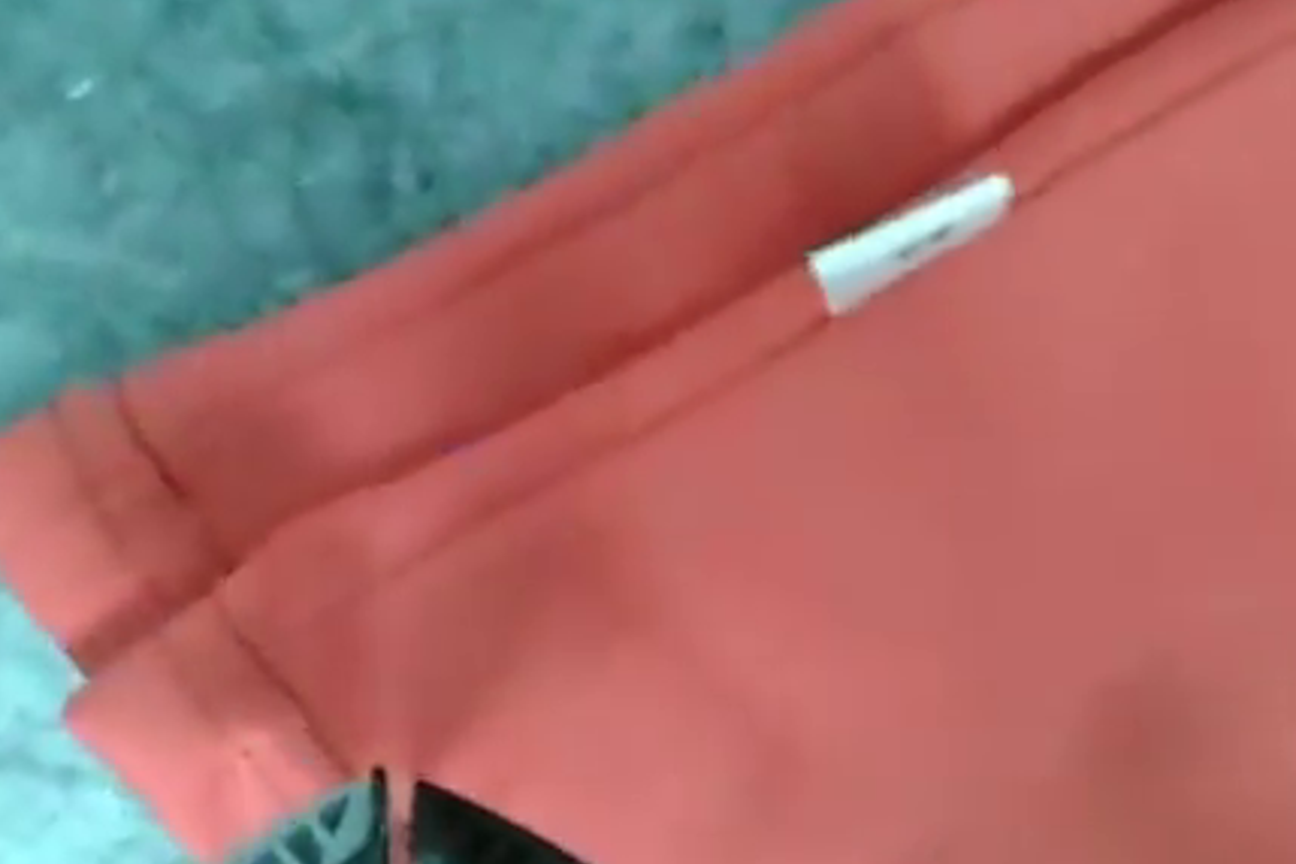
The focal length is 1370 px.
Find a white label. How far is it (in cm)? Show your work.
Location: (913, 240)
Edges: (818, 288), (1013, 191)
Size in pixels = √((1013 - 818)² + (288 - 191)²) = 218 px
True size ≈ 2.1 cm
Depth = focal length × true size / size in pixels = 1370 × 2.1 / 218 = 13.2 cm
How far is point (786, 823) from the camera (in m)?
0.155
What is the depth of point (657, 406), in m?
0.146
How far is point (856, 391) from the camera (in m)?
0.148
